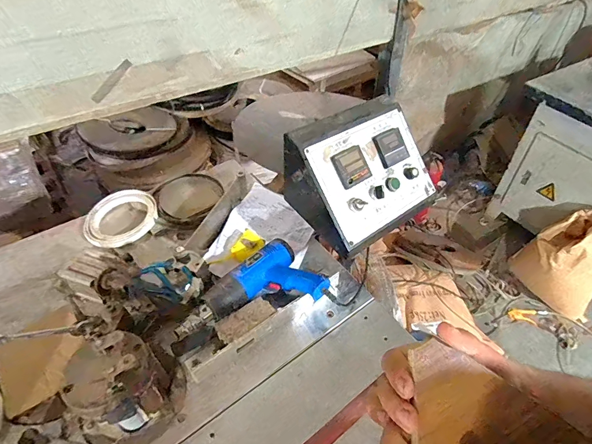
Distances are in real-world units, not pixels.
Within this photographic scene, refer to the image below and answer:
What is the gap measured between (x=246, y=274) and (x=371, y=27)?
1074 millimetres

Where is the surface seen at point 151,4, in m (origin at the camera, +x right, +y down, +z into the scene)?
(-0.366, -0.560, 0.975)

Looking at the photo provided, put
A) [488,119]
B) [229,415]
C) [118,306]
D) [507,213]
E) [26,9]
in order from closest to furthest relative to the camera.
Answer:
[229,415], [118,306], [26,9], [507,213], [488,119]

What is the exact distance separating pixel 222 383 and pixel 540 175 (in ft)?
5.87

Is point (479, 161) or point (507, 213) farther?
point (479, 161)

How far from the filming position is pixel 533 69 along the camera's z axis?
2284mm

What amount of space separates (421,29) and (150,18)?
3.479 ft

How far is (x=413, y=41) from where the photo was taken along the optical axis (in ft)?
4.87

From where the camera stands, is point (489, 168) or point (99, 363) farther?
point (489, 168)

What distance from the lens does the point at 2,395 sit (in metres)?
0.67

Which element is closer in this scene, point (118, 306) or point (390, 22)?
point (118, 306)

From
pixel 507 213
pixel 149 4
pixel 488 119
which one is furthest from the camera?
pixel 488 119

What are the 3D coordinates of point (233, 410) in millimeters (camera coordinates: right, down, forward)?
(-105, 326, 633)

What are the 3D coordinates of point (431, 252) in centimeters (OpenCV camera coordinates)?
(64.1, 14.1, 162.6)

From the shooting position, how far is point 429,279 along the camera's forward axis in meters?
1.50

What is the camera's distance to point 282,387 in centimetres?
66.4

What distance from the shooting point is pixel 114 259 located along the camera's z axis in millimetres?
765

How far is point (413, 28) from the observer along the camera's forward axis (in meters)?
1.42

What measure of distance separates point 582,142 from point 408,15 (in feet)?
3.03

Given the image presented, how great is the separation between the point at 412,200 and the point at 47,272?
832mm

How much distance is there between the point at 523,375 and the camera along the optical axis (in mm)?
327

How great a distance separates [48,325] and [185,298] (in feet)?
0.93

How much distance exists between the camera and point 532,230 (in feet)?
5.88
